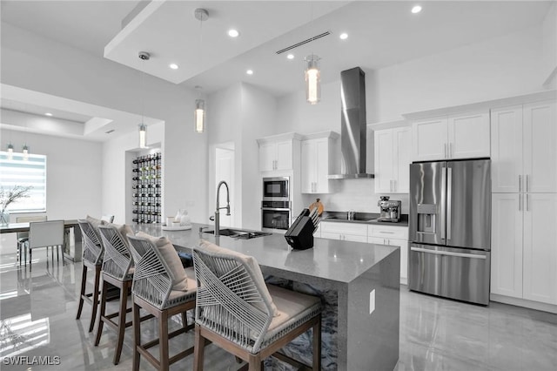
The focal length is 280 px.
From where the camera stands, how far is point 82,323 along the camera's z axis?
9.19 feet

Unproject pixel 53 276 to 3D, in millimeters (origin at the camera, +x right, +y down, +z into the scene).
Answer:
(-3553, 1436, 4379)

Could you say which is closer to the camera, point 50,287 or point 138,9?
point 138,9

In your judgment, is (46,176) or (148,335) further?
(46,176)

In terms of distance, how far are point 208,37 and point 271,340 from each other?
282 cm

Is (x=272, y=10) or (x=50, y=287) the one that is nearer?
(x=272, y=10)

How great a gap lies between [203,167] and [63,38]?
288 cm

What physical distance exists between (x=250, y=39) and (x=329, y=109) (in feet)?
8.77

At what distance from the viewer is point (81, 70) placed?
13.4 ft

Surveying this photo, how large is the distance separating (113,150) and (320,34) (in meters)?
6.08

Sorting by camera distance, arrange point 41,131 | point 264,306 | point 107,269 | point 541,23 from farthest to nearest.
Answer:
point 41,131
point 541,23
point 107,269
point 264,306

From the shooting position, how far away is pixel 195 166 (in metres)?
5.56

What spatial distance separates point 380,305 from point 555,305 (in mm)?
2770

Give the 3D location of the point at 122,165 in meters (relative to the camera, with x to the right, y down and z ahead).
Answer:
(-3.79, -0.48, 6.73)

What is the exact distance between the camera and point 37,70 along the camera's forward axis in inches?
144

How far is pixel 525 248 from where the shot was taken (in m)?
3.15

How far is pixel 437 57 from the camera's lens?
4.21 metres

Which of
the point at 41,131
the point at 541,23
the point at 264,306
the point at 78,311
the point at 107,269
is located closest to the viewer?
the point at 264,306

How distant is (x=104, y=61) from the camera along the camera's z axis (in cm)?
431

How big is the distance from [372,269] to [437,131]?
2855 mm

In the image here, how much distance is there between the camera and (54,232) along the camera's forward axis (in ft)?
16.1

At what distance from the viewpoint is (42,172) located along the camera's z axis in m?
6.75

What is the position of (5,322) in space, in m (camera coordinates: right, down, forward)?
(-2.78, 1.40, 2.83)
